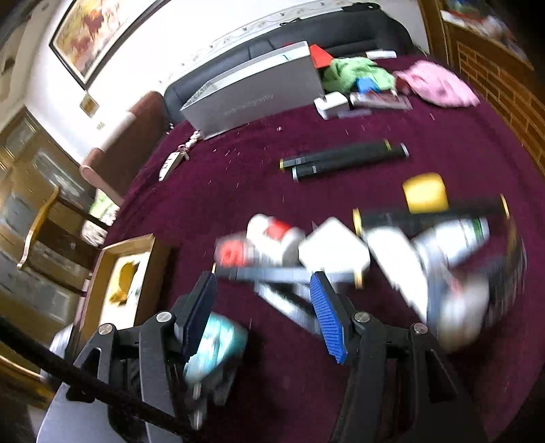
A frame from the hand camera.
Prompt: Jaw opening for the white bottle at (x=277, y=240)? In millimeters, please. Answer in a sentence.
Response: From the image, the width of the white bottle at (x=277, y=240) is estimated at 37 millimetres.

Prompt: Any idea how far the green cloth at (x=339, y=77) is from the white bottle at (x=277, y=240)? In millimeters, please. Answer in a sentence.
Response: From the green cloth at (x=339, y=77) to the white bottle at (x=277, y=240) it is 382 millimetres.

Prompt: Depth reading at the white bottle at (x=277, y=240)? In millimeters, please. Answer in a sentence.
Response: In camera coordinates, the white bottle at (x=277, y=240) has a depth of 184 millimetres.

